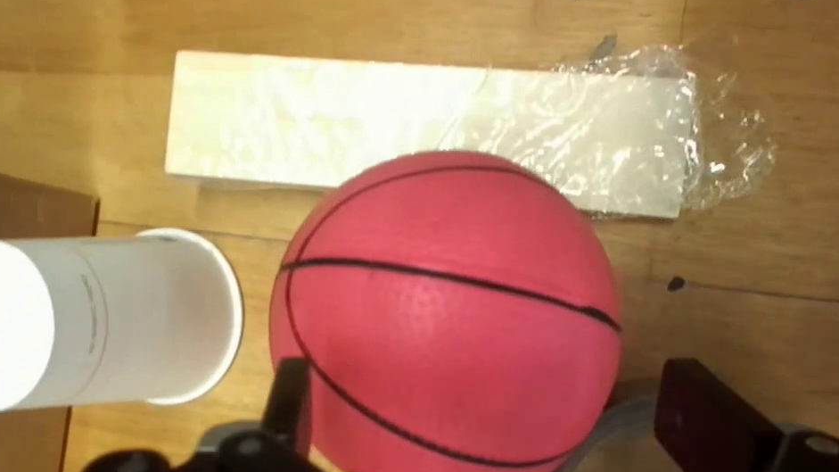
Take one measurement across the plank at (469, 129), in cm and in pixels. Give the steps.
Physical size ≈ 21.2 cm
Endpoints: (170, 105), (688, 148)
Size in pixels = √((688 - 170)² + (148 - 105)²) = 520 px
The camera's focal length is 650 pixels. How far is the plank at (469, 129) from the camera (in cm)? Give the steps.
Depth = focal length · physical size / size in pixels = 650 · 21.2 / 520 = 26.5 cm
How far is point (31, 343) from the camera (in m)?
0.223
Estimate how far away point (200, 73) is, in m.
0.285
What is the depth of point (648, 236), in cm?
26.4
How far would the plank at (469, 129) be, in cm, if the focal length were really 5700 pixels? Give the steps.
Depth = focal length · physical size / size in pixels = 5700 · 21.2 / 520 = 232.4 cm
